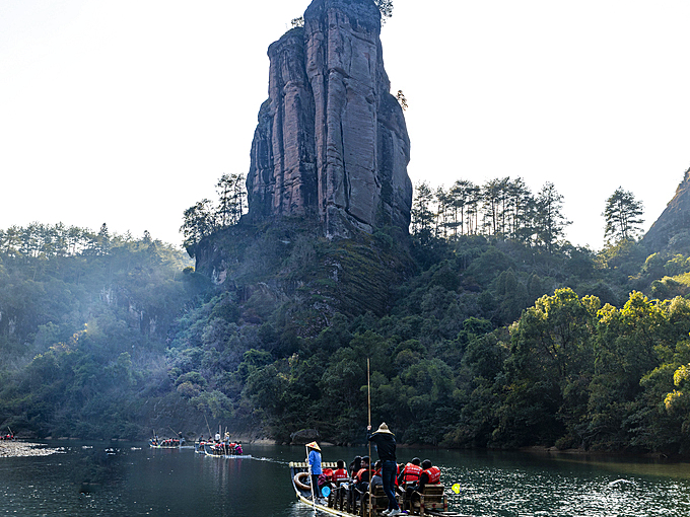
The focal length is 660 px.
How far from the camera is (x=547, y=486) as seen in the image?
35.3 meters

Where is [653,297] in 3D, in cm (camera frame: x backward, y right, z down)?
(-7713, 3557, 449)

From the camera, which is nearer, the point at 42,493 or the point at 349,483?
the point at 349,483

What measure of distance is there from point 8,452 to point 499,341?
51.8 metres

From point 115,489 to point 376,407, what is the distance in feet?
163

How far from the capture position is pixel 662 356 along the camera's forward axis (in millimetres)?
55862

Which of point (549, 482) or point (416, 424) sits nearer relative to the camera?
point (549, 482)

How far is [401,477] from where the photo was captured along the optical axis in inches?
906

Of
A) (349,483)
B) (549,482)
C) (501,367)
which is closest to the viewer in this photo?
(349,483)

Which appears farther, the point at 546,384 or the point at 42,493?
the point at 546,384

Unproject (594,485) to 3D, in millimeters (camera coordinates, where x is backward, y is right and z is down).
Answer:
(-35385, 13123, 11970)

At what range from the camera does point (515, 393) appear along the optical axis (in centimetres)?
6609

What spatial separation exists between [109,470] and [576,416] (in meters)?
42.2

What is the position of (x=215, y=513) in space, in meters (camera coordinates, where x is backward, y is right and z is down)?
(-25.76, -5.10, 10.02)

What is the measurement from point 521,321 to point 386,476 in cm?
4988

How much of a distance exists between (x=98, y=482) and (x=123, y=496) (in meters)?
7.17

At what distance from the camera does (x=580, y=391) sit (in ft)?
204

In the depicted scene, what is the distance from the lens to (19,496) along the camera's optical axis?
2946 centimetres

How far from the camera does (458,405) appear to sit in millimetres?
75693

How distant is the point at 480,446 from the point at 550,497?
4276cm

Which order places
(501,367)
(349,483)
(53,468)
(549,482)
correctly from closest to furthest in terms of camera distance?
(349,483), (549,482), (53,468), (501,367)

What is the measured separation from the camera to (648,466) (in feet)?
152

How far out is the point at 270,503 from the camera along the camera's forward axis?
29.1 meters
